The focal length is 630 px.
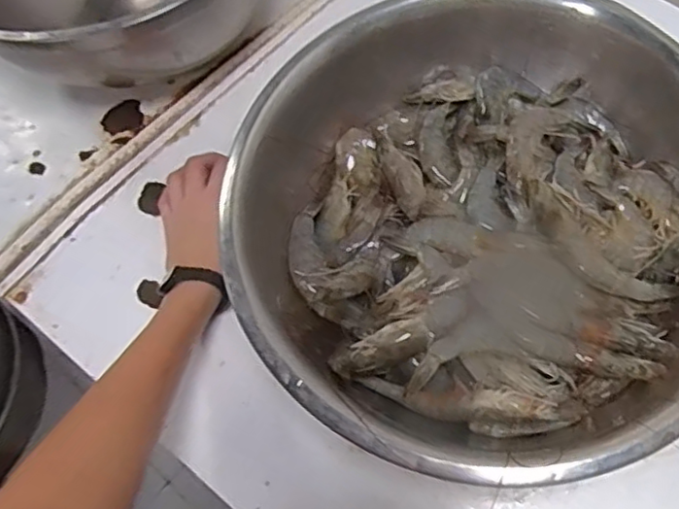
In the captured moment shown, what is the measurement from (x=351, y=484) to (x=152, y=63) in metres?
0.410

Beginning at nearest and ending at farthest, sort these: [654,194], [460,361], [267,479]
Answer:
1. [460,361]
2. [654,194]
3. [267,479]

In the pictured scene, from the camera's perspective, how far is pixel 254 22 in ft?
2.272

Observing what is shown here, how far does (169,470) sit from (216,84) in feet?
3.174

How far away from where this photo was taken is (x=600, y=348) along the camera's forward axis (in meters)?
0.405

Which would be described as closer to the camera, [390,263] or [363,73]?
[390,263]

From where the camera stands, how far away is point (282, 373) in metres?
0.387

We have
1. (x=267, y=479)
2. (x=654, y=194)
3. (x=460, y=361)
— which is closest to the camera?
(x=460, y=361)

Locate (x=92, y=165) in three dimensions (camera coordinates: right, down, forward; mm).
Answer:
(-233, -89, 661)

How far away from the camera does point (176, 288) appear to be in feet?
1.718

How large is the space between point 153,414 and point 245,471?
0.107 m

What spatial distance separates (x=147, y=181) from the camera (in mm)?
632

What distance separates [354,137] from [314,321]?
16.8 cm

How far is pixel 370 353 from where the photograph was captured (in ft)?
1.379

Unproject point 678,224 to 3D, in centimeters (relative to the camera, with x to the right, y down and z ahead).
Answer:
(25.5, -2.2, 43.4)

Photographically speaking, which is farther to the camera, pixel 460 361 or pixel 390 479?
pixel 390 479

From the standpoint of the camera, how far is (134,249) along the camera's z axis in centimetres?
60.9

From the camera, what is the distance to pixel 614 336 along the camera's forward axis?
1.322ft

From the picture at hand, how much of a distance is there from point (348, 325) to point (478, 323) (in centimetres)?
9.2

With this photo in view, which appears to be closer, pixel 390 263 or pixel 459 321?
pixel 459 321

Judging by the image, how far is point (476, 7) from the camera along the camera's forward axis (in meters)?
0.494

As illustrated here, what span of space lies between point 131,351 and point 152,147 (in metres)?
0.248

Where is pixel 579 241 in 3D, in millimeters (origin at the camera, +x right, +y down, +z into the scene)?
(172, -9, 425)
